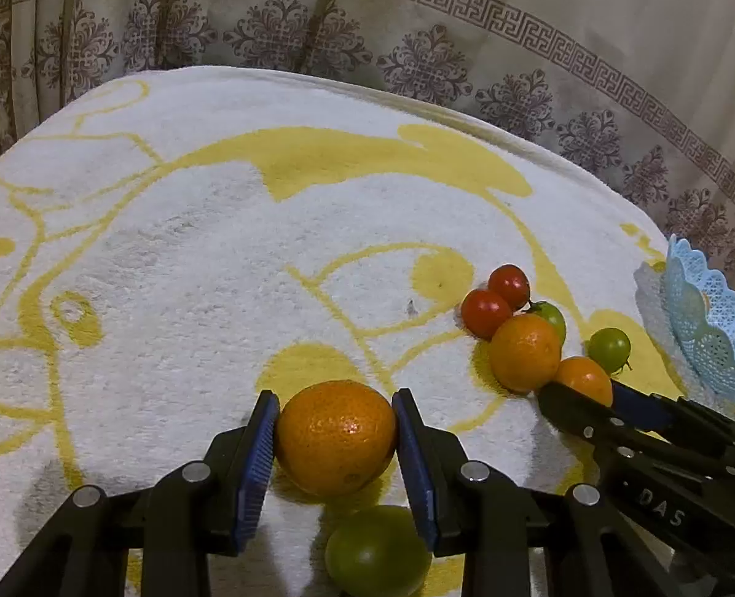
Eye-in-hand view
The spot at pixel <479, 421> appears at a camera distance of 16.8cm.
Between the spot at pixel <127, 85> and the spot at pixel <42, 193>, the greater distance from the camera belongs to the spot at pixel <127, 85>.
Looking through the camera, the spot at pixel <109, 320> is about 13.8cm away.
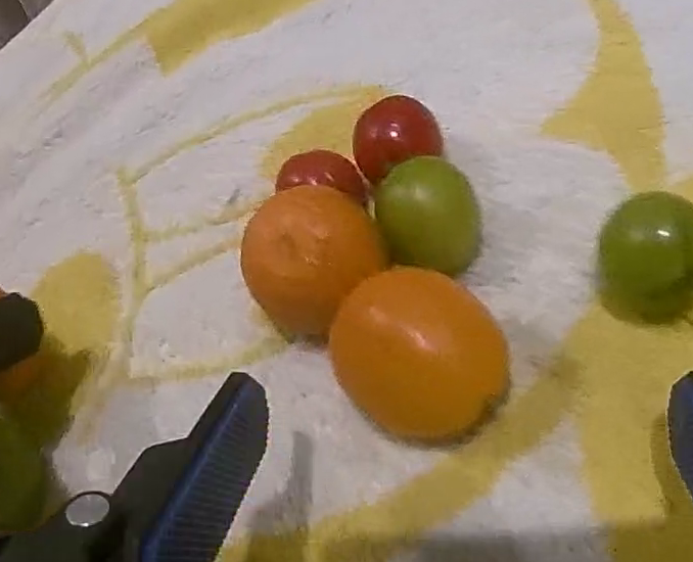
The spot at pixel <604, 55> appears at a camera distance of 20.1cm.
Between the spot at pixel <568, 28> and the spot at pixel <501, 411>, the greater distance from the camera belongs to the spot at pixel <568, 28>.
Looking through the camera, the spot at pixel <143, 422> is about 17.8cm away.
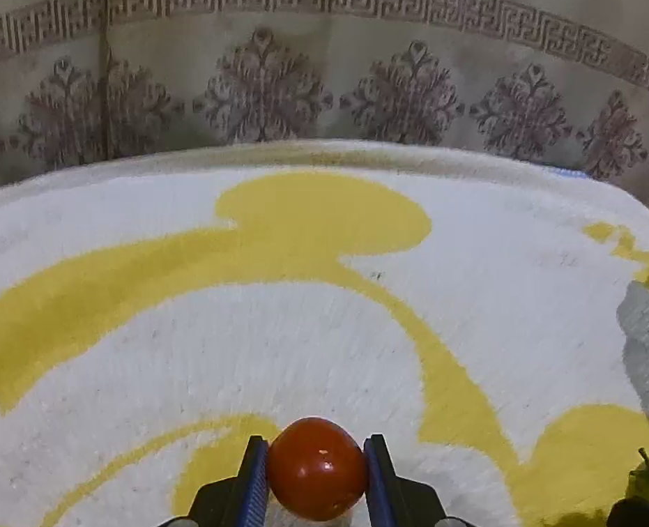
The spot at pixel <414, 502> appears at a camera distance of 8.3cm.
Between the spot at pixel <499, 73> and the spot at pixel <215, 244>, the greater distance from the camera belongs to the spot at pixel <499, 73>.
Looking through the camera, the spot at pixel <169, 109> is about 38.7cm away.
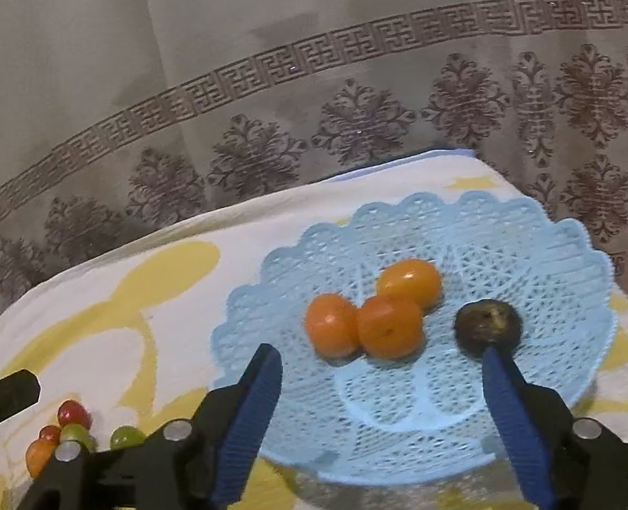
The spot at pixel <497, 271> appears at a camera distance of 24.3cm.
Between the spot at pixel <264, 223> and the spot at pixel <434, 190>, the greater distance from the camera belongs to the spot at pixel <264, 223>.
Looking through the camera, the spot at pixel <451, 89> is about 49.9cm away.
